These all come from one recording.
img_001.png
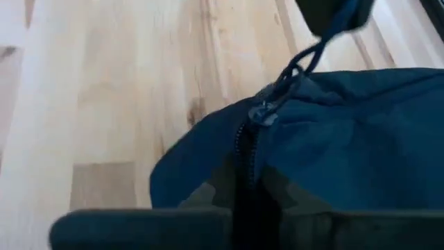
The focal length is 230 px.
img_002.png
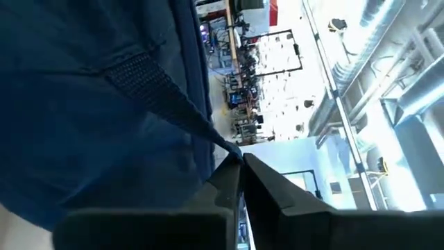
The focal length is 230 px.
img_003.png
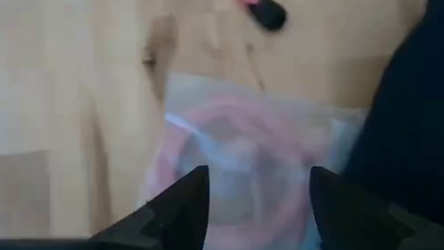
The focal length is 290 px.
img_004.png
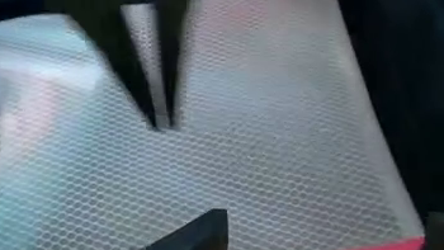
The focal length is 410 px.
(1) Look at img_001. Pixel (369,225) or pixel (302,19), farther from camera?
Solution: pixel (302,19)
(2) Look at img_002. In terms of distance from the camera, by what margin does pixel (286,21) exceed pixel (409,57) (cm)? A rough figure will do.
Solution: 160
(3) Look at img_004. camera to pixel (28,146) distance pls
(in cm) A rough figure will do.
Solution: 24
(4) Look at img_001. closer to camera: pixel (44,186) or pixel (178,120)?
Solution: pixel (44,186)
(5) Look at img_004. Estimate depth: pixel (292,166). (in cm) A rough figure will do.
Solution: 21
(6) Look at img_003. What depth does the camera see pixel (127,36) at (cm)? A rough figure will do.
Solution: 13
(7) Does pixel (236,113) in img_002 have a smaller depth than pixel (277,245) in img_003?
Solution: no
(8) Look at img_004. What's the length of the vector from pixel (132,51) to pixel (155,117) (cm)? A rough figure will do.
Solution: 3
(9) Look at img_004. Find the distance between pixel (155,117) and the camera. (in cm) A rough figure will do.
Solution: 17
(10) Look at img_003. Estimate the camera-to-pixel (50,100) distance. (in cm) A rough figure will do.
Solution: 13
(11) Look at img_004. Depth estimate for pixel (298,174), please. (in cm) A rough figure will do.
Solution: 21
